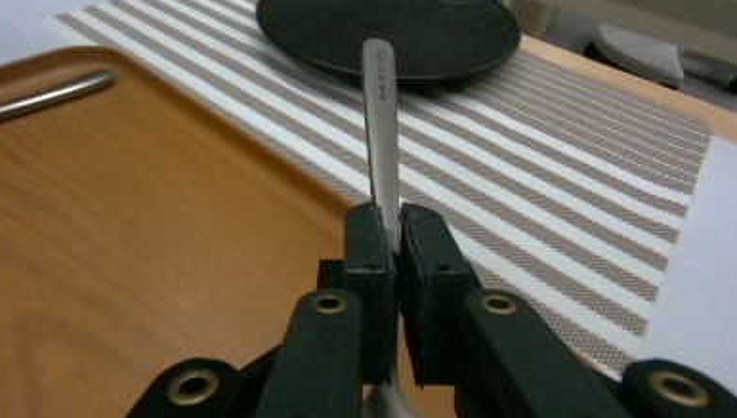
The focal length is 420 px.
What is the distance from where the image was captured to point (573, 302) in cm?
18.8

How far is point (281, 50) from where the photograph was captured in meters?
0.32

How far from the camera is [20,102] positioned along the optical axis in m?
0.23

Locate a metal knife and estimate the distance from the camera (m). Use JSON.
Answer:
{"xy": [27, 100], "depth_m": 0.233}

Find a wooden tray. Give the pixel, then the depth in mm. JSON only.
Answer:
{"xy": [123, 229], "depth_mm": 186}

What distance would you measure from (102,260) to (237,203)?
6.3 centimetres

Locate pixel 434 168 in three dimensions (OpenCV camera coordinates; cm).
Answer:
(3.7, -2.3, 23.9)

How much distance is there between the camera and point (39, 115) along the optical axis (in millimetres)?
235

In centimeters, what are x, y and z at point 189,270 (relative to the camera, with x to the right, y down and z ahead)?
(-7.7, 2.6, 17.6)

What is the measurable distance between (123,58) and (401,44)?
0.651 feet

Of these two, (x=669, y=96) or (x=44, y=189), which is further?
(x=669, y=96)

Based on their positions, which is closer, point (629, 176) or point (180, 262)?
point (180, 262)

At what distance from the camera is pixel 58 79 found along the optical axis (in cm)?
26.2

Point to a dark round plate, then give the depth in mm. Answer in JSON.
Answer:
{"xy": [447, 25], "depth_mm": 348}

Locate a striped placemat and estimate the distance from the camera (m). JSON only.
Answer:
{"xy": [562, 161], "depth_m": 0.256}

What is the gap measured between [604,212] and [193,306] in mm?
212

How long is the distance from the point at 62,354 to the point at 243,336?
0.06m

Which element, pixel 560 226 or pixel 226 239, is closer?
pixel 226 239

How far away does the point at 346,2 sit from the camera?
36.3 centimetres

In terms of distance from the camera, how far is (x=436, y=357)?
70 millimetres

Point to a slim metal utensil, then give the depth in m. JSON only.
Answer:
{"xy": [382, 125], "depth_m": 0.117}

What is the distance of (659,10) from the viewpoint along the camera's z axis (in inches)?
44.04
